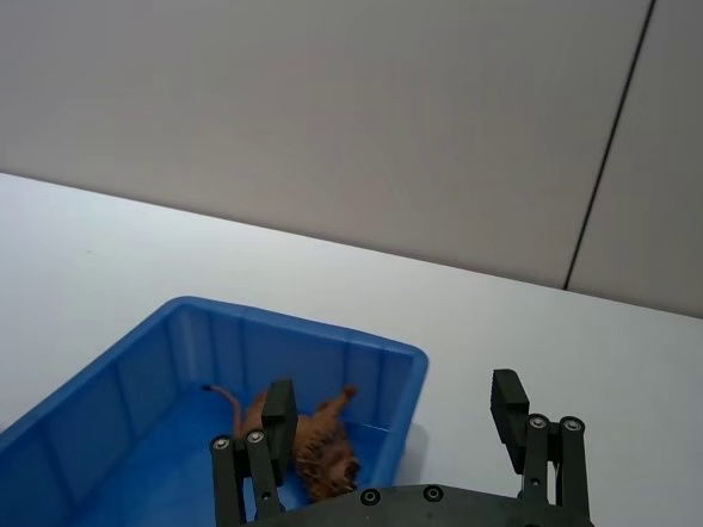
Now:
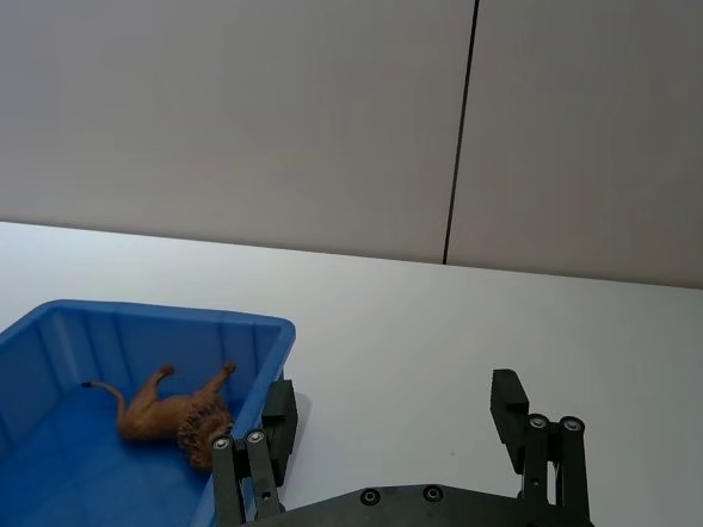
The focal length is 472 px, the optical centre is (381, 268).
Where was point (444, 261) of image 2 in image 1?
[565, 286]
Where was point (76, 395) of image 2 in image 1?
[193, 393]
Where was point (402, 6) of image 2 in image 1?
[563, 5]
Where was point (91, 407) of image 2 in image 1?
[206, 409]
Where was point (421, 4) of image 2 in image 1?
[586, 3]
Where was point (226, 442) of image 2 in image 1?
on the gripper
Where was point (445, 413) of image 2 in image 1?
hidden
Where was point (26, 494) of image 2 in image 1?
[147, 496]
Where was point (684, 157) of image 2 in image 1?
out of view
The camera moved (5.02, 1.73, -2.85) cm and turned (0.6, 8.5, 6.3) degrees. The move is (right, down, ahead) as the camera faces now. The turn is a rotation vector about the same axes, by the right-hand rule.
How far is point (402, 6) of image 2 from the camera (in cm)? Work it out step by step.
Same point in image 1: (563, 5)
Lens distortion: small
Corrected for the turn = (563, 5) rotated by (-0.6, -8.5, -6.3) degrees = (458, 8)
Parallax in x = 458 − 402 = 56 px
Pixels from centre = 458 − 381 = 77 px
Depth = (focal length × move right − pixels from centre × move ahead) ÷ parallax = (472 × 5.02 − 77 × (-2.85)) ÷ 56 = (2369.44 − (-219.45)) ÷ 56 = 2588.89 ÷ 56 = 46.2 cm
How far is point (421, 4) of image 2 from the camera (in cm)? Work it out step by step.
Same point in image 1: (586, 3)
Lens distortion: small
Corrected for the turn = (586, 3) rotated by (-0.6, -8.5, -6.3) degrees = (479, 5)
Parallax in x = 479 − 421 = 58 px
Pixels from centre = 479 − 381 = 98 px
Depth = (focal length × move right − pixels from centre × move ahead) ÷ parallax = (472 × 5.02 − 98 × (-2.85)) ÷ 58 = (2369.44 − (-279.3)) ÷ 58 = 2648.74 ÷ 58 = 45.7 cm
